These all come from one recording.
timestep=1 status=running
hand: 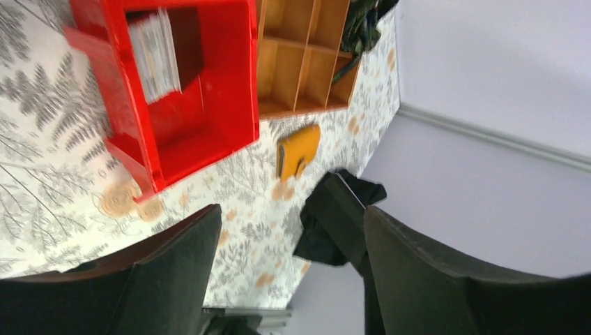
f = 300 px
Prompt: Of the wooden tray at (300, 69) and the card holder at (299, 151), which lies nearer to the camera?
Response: The wooden tray

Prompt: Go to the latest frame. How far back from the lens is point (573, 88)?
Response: 61.0 cm

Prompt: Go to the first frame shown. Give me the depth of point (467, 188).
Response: 84.7 cm

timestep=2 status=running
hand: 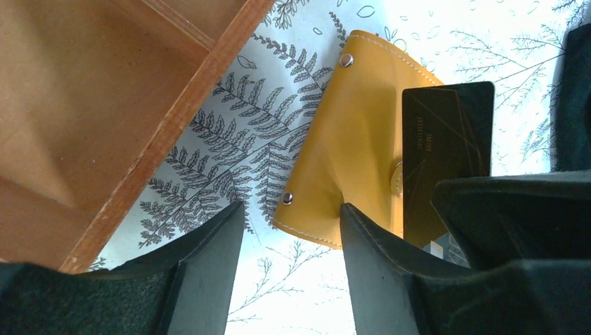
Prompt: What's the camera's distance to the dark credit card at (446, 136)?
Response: 11.8 cm

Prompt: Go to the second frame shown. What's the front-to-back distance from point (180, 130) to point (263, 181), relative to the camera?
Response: 6.2 cm

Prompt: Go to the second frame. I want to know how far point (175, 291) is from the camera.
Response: 6.6 cm

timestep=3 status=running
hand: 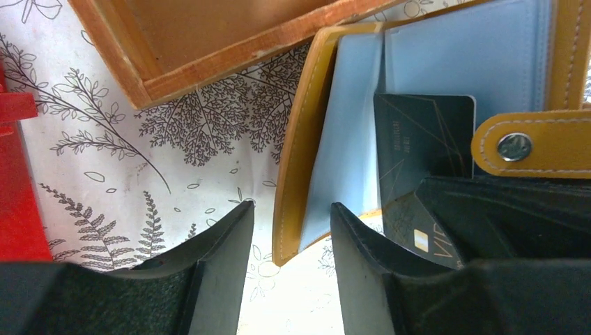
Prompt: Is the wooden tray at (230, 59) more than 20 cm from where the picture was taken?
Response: No

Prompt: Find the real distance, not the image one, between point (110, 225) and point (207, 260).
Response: 9.7 cm

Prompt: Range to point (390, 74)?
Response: 13.3 cm

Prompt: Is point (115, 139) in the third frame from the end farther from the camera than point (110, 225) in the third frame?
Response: Yes

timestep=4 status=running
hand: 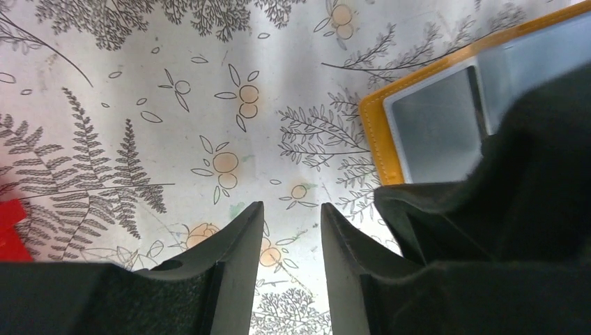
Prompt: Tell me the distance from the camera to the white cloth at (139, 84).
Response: 13.8 cm

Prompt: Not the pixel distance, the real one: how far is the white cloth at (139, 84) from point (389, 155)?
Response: 13.0 cm

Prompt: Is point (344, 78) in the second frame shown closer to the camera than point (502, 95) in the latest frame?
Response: Yes

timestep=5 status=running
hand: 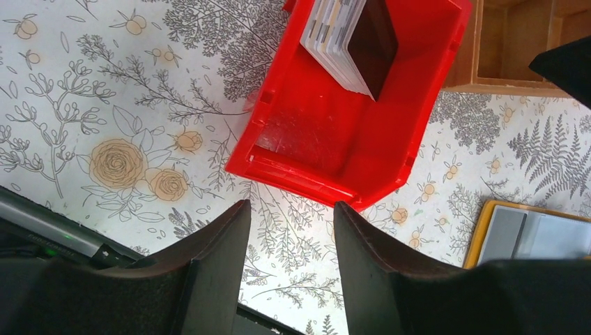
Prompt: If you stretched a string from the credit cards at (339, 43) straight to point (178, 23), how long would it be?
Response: 12.6 cm

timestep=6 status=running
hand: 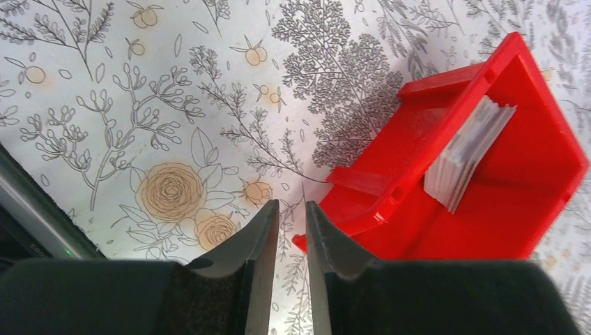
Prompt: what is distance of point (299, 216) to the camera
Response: 22.3 cm

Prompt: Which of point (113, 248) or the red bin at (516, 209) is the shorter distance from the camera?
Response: Point (113, 248)

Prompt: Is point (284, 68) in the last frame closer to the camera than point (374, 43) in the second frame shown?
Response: No

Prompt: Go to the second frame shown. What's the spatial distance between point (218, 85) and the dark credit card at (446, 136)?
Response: 10.1 cm

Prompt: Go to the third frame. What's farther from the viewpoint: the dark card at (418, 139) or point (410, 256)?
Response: The dark card at (418, 139)

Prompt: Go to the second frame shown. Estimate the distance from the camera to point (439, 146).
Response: 12.2 cm

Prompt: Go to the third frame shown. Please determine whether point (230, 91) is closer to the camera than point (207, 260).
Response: No

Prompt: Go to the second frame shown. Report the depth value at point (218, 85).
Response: 13.8 cm

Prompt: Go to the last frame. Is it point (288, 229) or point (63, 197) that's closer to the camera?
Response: Point (63, 197)

